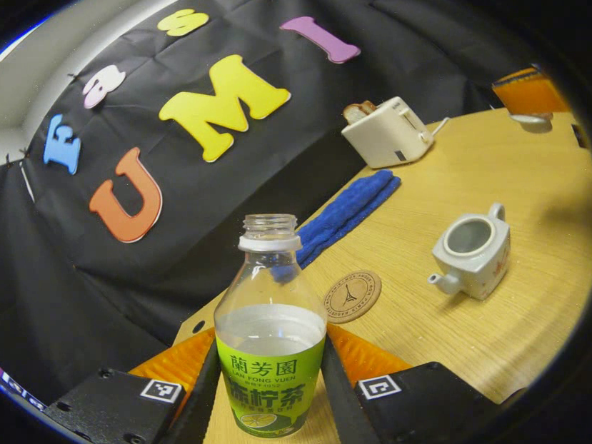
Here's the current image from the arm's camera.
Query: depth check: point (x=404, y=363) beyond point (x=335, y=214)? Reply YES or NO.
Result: NO
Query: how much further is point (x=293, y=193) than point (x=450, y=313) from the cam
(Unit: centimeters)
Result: ~49.6 cm
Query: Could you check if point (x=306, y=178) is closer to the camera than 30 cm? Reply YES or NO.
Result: NO
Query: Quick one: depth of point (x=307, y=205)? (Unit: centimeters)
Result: ~66.7 cm
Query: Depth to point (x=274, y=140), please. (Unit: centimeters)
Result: ~61.0 cm
